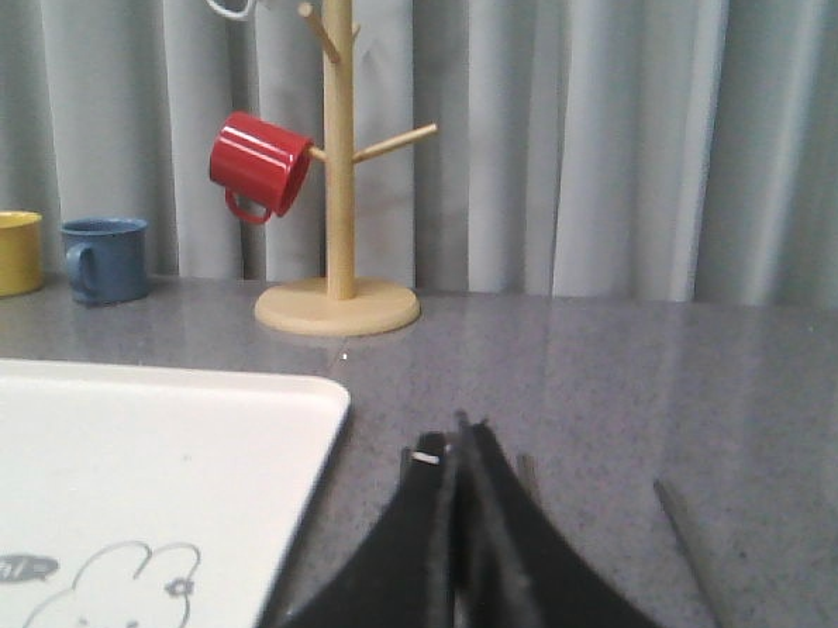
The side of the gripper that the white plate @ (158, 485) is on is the left.
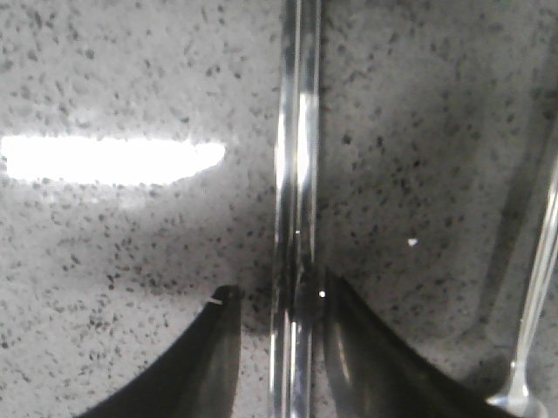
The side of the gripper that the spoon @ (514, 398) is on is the right.
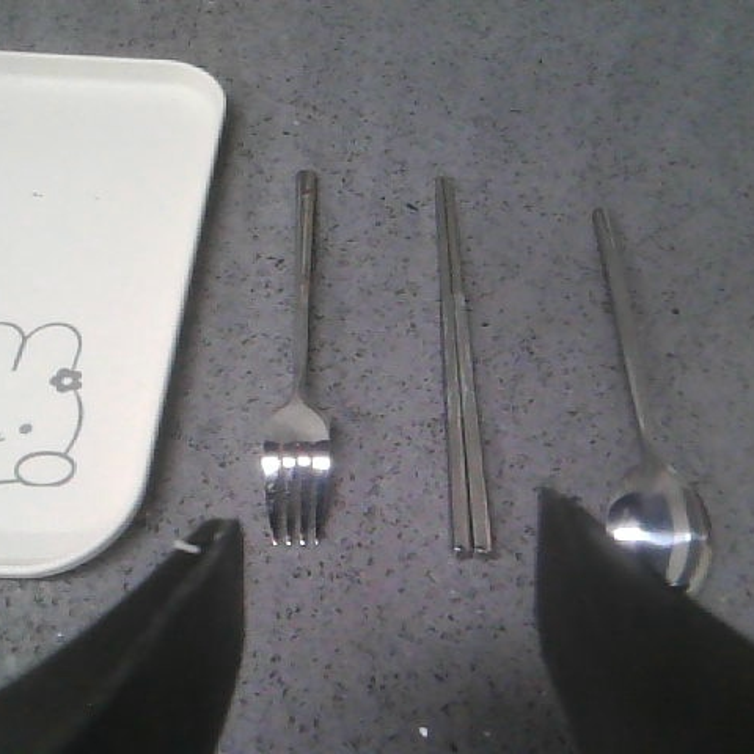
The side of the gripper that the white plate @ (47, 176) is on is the left.
